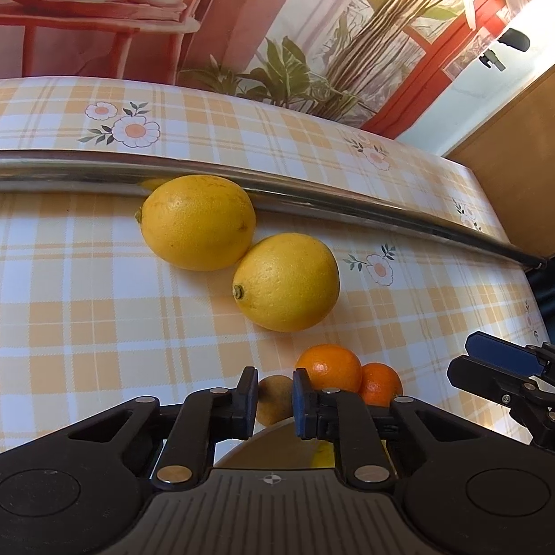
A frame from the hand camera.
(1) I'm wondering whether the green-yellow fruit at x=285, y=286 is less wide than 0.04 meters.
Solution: No
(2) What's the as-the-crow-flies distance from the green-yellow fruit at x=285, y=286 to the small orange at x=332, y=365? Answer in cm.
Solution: Around 5.3 centimeters
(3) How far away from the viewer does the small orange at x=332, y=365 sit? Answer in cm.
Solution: Around 18.1 centimeters
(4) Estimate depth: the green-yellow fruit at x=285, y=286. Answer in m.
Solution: Around 0.167 meters
